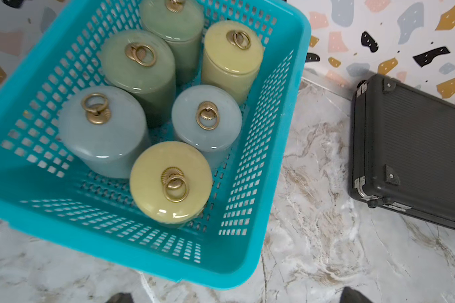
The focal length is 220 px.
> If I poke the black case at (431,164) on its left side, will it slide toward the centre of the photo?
no
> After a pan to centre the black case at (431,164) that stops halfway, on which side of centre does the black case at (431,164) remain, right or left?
right
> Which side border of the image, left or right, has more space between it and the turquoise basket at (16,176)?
right
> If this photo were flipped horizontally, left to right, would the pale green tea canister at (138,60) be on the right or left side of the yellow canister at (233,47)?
right
